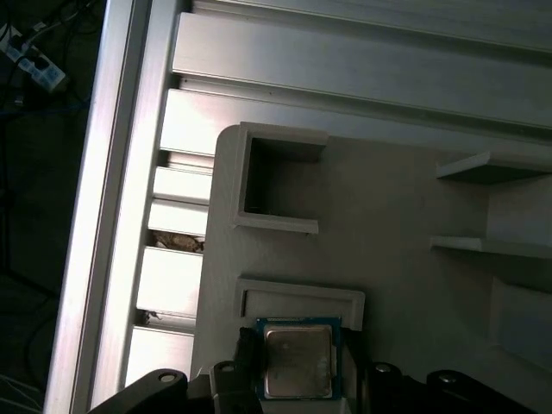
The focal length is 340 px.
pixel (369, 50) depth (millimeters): 175
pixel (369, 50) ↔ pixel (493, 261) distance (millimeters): 123
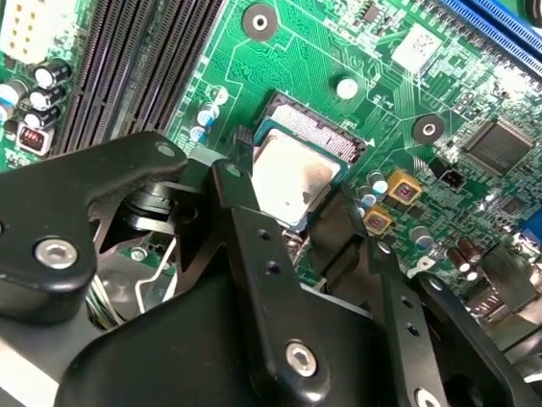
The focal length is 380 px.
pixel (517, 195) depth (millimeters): 163
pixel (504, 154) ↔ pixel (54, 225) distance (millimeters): 157
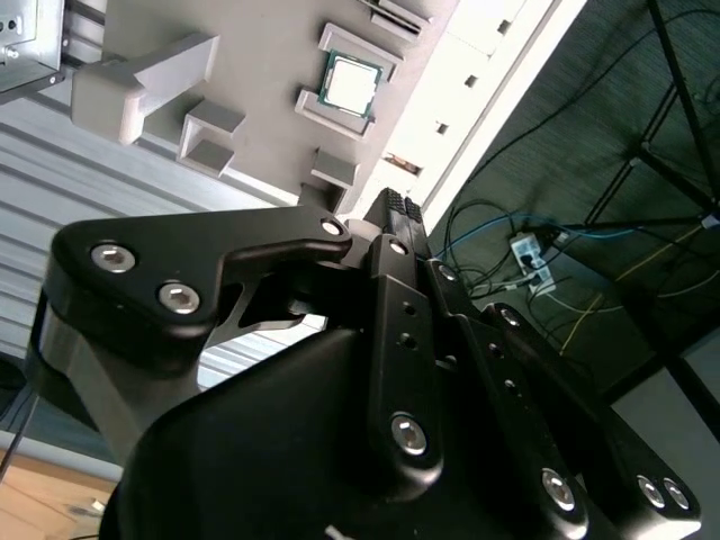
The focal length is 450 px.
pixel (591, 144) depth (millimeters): 1197
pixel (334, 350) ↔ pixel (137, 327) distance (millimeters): 35
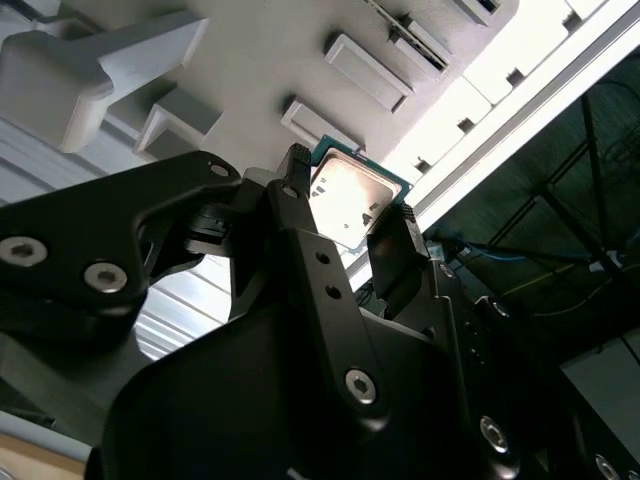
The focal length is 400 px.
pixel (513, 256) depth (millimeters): 1191
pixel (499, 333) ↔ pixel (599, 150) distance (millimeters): 1306
